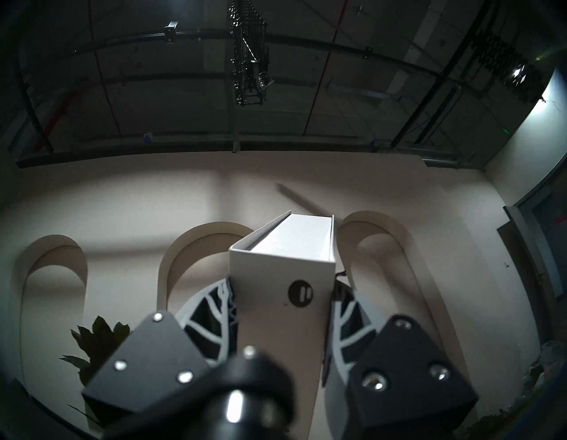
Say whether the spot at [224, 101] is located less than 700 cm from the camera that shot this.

yep

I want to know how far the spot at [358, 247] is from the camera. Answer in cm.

I'd estimate 193.7 cm.

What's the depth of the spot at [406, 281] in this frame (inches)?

It's about 71.8 in away.

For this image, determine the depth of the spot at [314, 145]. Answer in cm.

About 231.9 cm from the camera.

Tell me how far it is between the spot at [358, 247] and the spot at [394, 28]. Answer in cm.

The distance is about 367.6 cm.

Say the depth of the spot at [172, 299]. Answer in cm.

Estimated at 144.9 cm.

